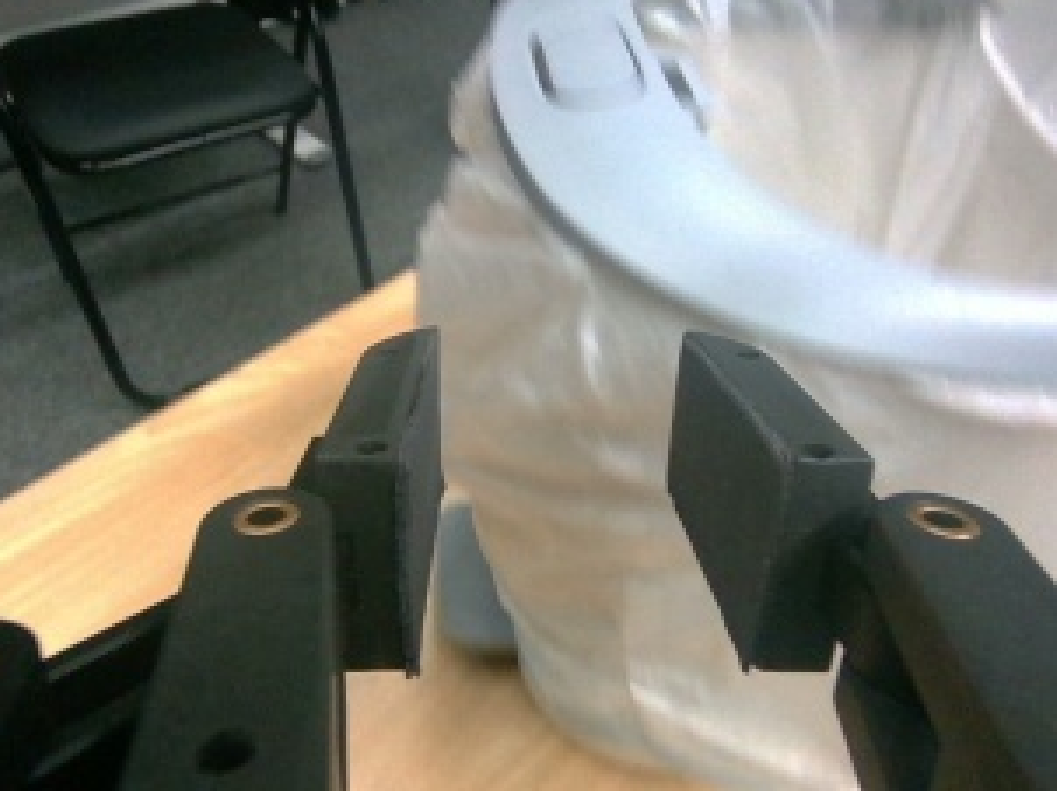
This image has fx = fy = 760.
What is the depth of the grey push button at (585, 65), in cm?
17.6
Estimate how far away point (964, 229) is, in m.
0.275
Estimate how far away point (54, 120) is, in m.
0.927
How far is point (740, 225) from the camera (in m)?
0.131
